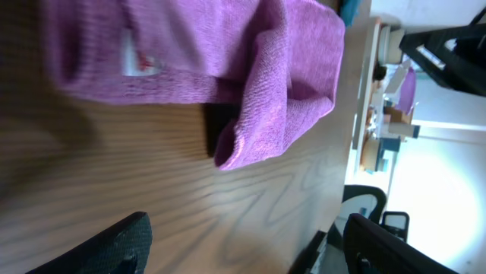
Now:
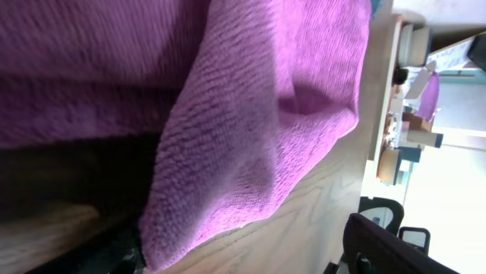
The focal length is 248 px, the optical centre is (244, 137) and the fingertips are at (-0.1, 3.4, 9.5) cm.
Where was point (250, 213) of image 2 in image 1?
[271, 148]
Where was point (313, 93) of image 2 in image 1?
[304, 86]
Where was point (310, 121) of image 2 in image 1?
[301, 102]
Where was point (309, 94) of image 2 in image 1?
[301, 87]
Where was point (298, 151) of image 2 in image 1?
[295, 118]
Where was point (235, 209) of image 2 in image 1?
[263, 144]
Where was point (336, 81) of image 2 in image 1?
[321, 78]
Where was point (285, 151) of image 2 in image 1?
[288, 116]
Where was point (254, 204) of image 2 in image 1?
[273, 140]
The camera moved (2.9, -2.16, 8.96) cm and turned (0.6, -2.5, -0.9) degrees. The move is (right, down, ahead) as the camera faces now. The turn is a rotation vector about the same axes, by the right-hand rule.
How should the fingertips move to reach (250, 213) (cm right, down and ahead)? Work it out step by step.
Match in image 1: (271, 148)
Lens distortion: small
With the camera's turn undone = (271, 148) rotated by (-0.6, 2.5, 0.9) degrees = (282, 151)
Shift in y = 151 - 213 = -62 px
Pixels from centre = 151 - 137 = 14 px
Depth = (focal length × move down - pixels from centre × move ahead) / shift = (248 × (-2.16) - 14 × 8.96) / (-62) = (-535.68 - 125.44) / (-62) = -661.12 / (-62) = 10.7 cm
Right of the camera = (x - centre x) × depth / focal length = (250 - 244) × 10.7 / 248 = 0.3 cm
Down from the camera = (y - centre y) × depth / focal length = (213 - 137) × 10.7 / 248 = 3.3 cm
Offset = (right, down, depth) - fingertips = (0.3, 3.3, 10.7) - (-0.1, 3.4, 9.5) = (0.4, -0.1, 1.2) cm
Would closing now pinch that exact spot? maybe
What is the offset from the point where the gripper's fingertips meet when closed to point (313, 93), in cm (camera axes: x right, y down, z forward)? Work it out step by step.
Match in image 1: (304, 86)
Lens distortion: small
With the camera's turn undone = (304, 86) rotated by (-0.6, 2.5, 0.9) degrees = (316, 89)
Shift in y = 89 - 93 = -4 px, too small to triangulate
Depth by eye ≈ 20.2 cm
Right of the camera = (x - centre x) × depth / focal length = (313 - 244) × 20.2 / 248 = 5.6 cm
Down from the camera = (y - centre y) × depth / focal length = (93 - 137) × 20.2 / 248 = -3.6 cm
Offset = (right, down, depth) - fingertips = (5.6, -3.6, 20.2) - (-0.1, 3.4, 9.5) = (5.7, -7.0, 10.7) cm
Would closing now pinch that exact spot? no
